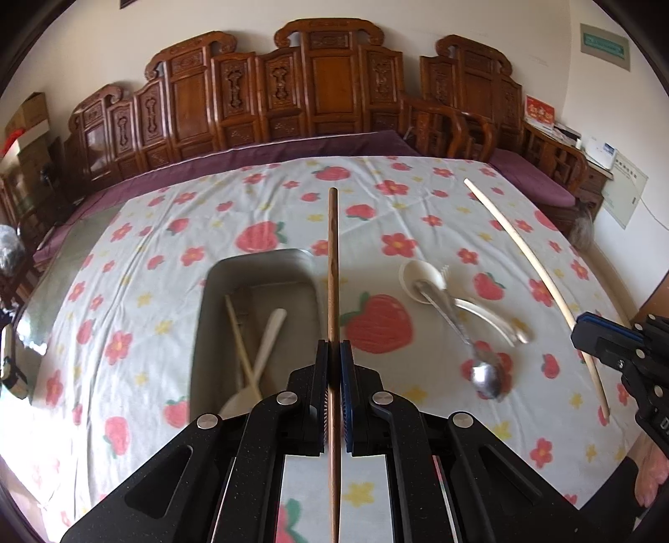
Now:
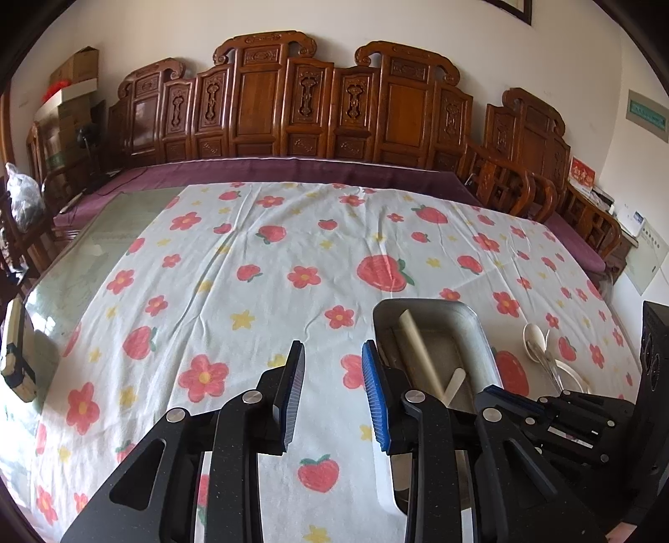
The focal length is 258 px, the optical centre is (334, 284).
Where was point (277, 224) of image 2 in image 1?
[183, 217]
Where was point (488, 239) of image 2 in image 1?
[395, 184]
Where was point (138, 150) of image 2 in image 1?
[97, 175]
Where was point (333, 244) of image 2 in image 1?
[223, 223]
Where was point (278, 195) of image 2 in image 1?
[193, 190]
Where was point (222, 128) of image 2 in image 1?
[165, 137]
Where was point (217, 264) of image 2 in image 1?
[136, 261]
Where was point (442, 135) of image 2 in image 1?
[375, 96]
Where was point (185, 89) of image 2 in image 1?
[126, 110]
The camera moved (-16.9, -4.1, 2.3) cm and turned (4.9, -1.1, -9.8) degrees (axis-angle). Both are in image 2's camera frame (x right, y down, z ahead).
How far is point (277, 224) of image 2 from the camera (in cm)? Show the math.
In image 1: (183, 217)
Lens distortion: too large to triangulate
Depth ≈ 43.7 cm
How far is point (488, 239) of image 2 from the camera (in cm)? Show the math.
In image 1: (395, 184)
Lens distortion: too large to triangulate
Depth ≈ 48.4 cm
